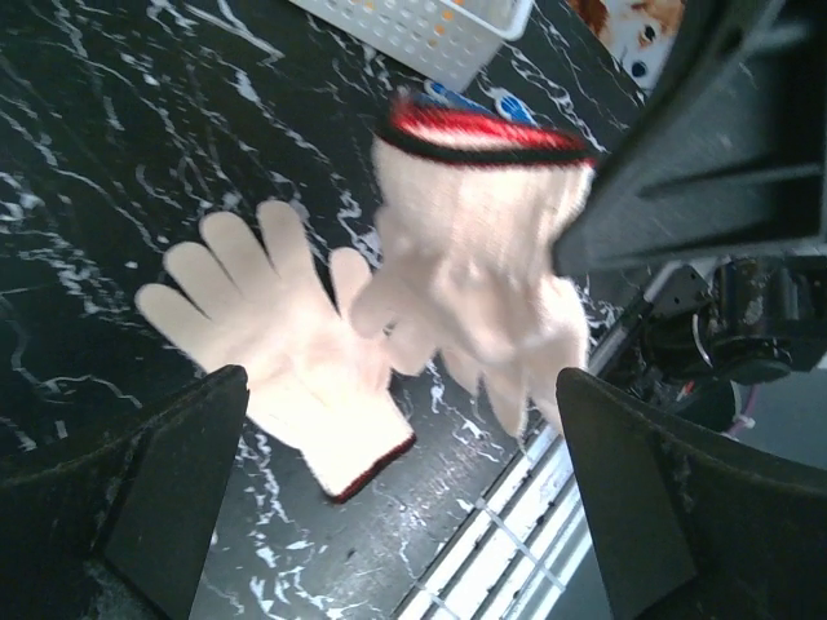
**what's the side-to-side gap from the fingers to the storage basket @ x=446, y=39
Give it in metres.**
0.033 right

**Is the glove @ x=256, y=313 sitting left or right of the fingertips?**
left

**How far does the arm still need to advance before the fingertips are even with the glove @ x=256, y=313 in metres? Digits only.**
0.144

